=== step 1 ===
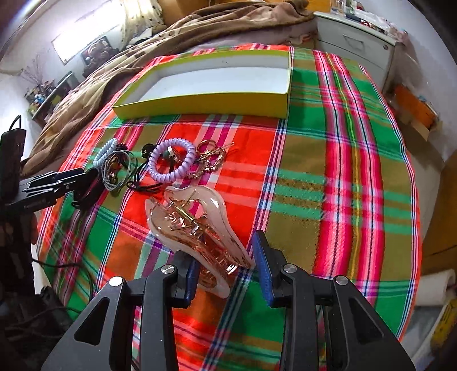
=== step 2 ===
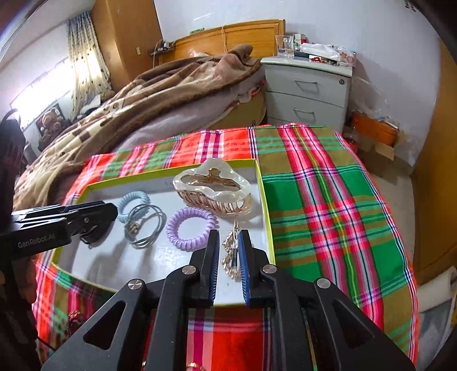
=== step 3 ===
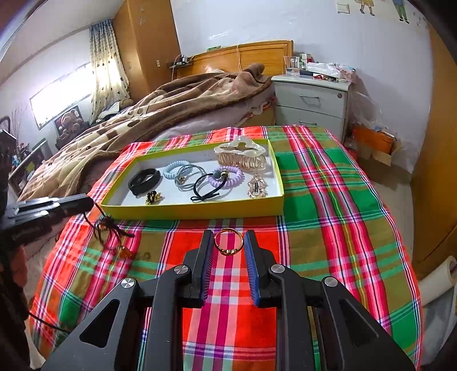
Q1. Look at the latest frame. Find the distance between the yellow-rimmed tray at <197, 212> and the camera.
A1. ~21.5 cm

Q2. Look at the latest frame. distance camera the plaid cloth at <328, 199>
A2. ~21.3 cm

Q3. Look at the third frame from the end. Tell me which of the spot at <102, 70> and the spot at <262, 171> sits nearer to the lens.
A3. The spot at <262, 171>

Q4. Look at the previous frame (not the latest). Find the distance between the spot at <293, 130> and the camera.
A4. ~28.6 cm

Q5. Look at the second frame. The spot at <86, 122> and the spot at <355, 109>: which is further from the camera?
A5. The spot at <86, 122>

